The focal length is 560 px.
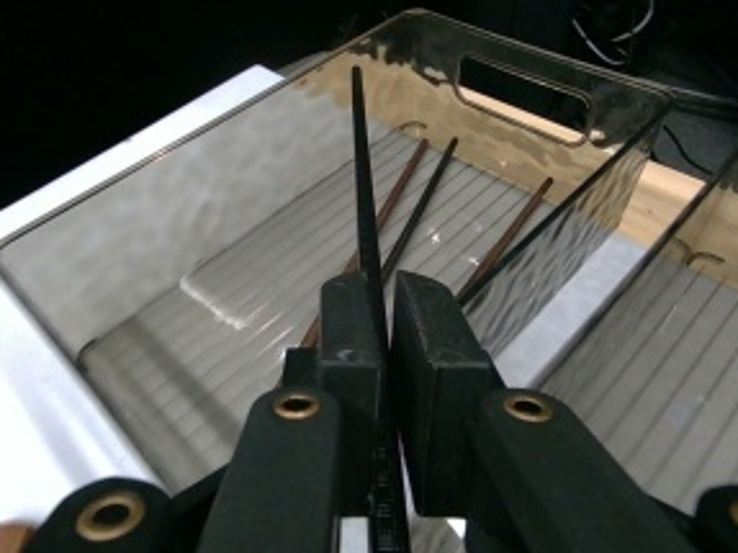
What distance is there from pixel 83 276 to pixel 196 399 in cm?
7.7

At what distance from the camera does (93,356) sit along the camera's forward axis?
10.37 inches

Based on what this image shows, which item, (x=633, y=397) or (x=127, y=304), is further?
(x=127, y=304)

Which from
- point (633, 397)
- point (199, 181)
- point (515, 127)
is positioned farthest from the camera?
point (515, 127)

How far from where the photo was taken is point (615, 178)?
9.52 inches

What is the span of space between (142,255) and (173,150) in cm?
5.5

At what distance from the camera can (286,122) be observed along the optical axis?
29.6 centimetres

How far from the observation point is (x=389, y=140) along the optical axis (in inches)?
14.21

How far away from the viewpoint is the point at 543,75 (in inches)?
11.40

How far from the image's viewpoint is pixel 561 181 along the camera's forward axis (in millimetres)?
317

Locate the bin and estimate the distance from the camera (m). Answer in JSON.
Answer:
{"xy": [165, 276], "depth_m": 0.283}

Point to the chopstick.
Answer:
(366, 186)

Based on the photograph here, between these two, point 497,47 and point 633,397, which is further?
point 497,47

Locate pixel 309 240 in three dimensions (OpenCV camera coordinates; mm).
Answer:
(-33, -20, 306)

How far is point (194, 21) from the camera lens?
100.4cm

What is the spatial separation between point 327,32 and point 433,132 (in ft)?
3.432

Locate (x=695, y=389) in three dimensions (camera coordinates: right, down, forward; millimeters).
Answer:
(135, 47, 243)

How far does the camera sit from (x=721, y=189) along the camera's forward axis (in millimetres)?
239

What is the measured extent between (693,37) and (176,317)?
156.9cm
